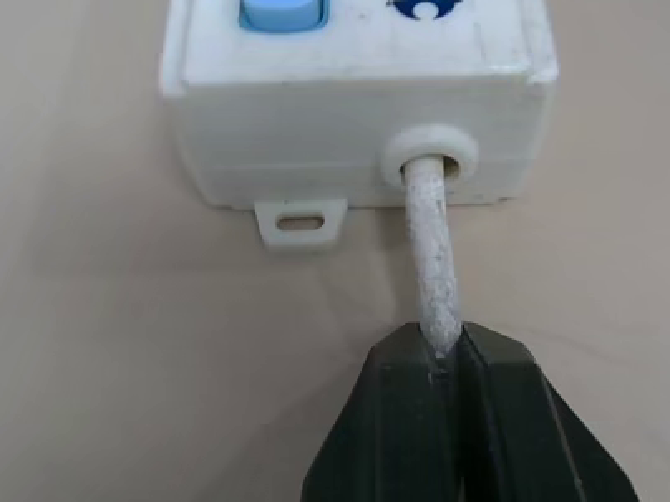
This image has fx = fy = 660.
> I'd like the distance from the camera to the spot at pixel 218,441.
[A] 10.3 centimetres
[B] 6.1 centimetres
A
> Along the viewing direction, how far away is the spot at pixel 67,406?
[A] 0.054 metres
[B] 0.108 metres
B
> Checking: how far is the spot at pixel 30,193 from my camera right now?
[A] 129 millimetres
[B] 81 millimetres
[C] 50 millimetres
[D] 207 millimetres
A
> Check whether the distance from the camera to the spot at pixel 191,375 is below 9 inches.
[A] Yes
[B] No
A
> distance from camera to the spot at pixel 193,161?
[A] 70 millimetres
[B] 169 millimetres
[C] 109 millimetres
C
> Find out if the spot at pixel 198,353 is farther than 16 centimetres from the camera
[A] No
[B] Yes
A
